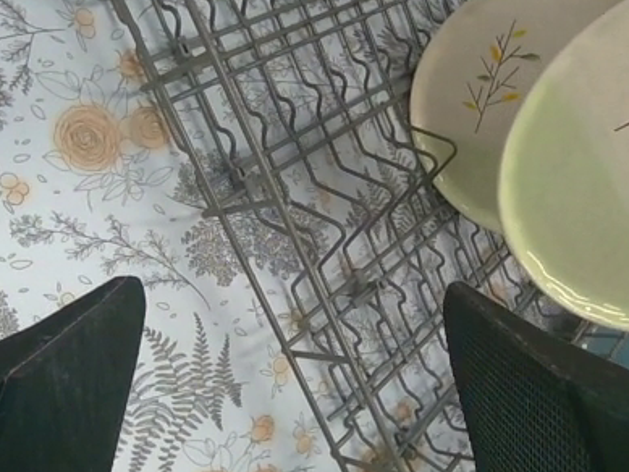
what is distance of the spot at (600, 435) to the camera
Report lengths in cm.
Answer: 7.2 centimetres
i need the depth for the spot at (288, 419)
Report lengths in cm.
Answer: 44.4 centimetres
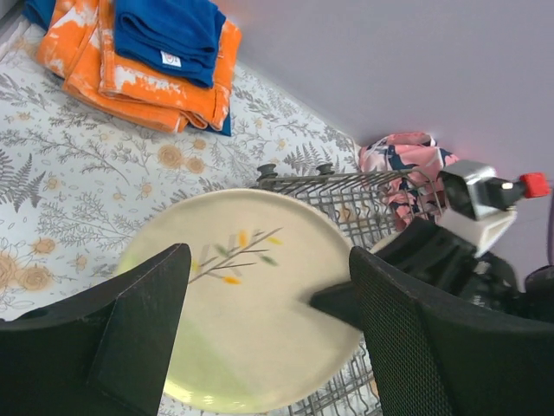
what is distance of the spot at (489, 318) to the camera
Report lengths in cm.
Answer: 7.2 centimetres
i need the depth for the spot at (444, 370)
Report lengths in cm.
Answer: 6.7 centimetres
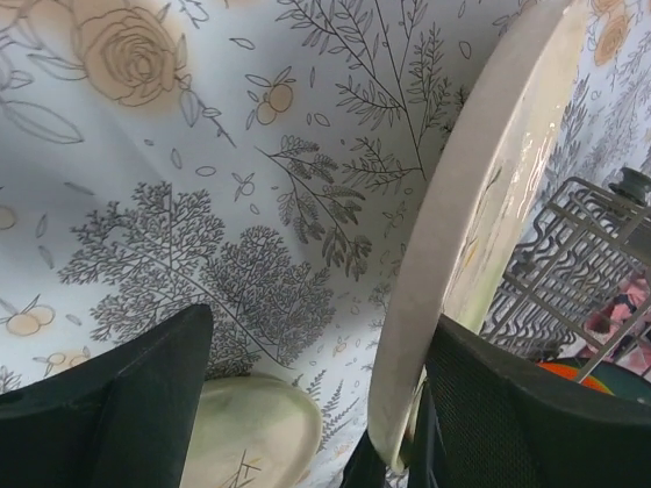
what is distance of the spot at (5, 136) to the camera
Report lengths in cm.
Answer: 12.2 centimetres
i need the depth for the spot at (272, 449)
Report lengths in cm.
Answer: 29.9 centimetres
